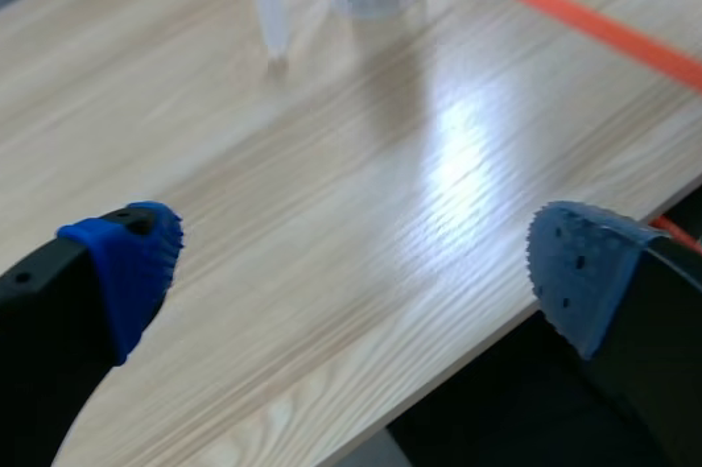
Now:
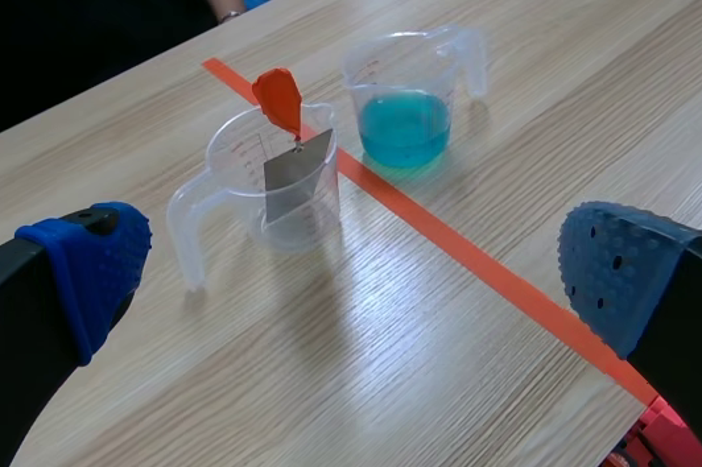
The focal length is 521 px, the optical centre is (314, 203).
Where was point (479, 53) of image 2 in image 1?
out of view
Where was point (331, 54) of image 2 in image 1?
out of view
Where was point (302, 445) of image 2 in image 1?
[381, 170]
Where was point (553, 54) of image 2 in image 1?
out of view
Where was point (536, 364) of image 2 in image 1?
[633, 96]
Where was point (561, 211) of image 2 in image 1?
out of view
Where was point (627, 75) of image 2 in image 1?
out of view
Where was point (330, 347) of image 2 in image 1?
[411, 95]
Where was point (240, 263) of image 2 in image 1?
[322, 35]
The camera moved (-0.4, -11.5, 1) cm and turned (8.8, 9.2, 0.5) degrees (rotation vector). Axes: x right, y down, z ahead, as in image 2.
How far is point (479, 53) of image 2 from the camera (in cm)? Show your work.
In image 1: out of view, so can't triangulate
Depth ≈ 44.1 cm
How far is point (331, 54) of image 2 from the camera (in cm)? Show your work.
In image 1: out of view, so can't triangulate
Depth ≈ 59.3 cm
